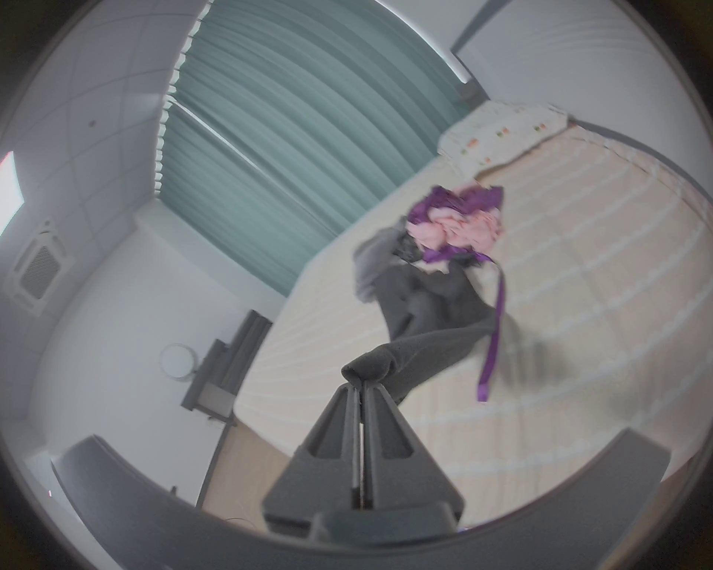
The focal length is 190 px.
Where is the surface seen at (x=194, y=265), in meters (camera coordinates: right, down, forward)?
(-2.288, -0.279, 2.215)

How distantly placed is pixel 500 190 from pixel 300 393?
0.851 metres

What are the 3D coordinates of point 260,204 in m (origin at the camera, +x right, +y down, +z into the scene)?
(-1.036, -0.883, 1.876)

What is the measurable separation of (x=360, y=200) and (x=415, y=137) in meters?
0.716

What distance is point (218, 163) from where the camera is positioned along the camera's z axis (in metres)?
1.550

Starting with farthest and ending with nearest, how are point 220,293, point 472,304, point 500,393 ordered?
point 220,293 > point 472,304 > point 500,393

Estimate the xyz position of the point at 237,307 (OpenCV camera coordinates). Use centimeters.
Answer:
(-180.5, 34.3, 264.4)

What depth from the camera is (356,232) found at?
48.75 inches

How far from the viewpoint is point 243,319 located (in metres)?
2.732

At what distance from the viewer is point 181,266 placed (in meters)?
2.203

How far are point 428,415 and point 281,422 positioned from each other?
0.534 meters

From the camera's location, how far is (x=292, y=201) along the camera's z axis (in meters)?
1.797

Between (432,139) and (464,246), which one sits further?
(432,139)

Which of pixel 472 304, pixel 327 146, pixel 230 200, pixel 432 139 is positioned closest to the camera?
pixel 472 304

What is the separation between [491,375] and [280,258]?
2.573m

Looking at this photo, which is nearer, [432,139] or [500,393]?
[500,393]

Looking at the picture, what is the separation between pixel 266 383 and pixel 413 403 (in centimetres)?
83.1

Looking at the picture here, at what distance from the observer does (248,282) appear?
272.9 centimetres

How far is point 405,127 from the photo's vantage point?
1.150m

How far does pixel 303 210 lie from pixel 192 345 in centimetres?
238.3

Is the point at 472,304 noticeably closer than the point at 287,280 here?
Yes

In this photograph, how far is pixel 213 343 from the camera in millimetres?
2122

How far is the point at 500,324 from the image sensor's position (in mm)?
262
